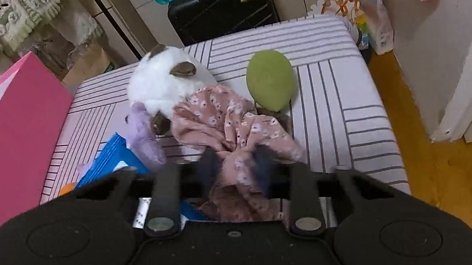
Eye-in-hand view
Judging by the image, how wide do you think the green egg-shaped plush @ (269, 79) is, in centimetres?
3.7 cm

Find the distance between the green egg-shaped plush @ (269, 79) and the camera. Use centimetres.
18.6 cm

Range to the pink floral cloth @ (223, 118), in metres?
0.162 m

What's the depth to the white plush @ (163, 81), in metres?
0.179 m

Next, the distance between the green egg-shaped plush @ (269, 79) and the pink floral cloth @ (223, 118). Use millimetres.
49 mm

